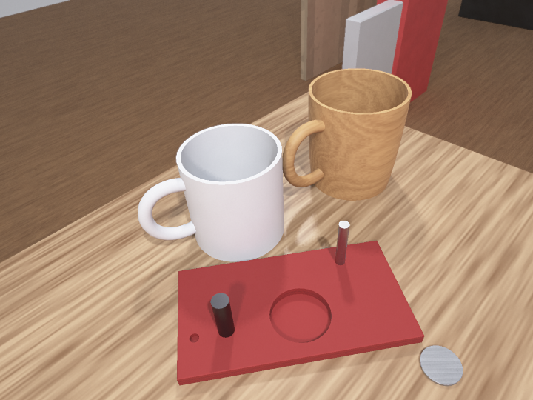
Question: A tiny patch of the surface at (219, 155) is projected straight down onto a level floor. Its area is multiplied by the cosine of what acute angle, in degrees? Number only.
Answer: 90

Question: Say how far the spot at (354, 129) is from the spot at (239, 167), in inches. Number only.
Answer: 4.0

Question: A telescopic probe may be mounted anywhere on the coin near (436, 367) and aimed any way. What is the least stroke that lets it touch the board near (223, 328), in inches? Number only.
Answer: 0.2

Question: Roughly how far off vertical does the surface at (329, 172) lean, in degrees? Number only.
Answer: 4

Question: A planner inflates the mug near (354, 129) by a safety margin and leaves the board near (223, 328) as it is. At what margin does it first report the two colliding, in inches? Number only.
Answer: 2.1

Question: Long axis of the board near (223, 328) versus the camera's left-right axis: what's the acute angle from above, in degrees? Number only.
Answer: 9

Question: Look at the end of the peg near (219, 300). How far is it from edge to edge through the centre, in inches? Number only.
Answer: 0.4

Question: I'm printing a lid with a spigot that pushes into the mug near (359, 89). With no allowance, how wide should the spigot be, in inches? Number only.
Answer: 3.0

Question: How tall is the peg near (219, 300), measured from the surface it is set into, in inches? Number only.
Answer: 1.3

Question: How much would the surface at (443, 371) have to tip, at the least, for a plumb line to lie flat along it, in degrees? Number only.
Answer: 90

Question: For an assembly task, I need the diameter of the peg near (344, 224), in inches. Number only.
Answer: 0.3

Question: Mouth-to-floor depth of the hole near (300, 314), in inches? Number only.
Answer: 0.3

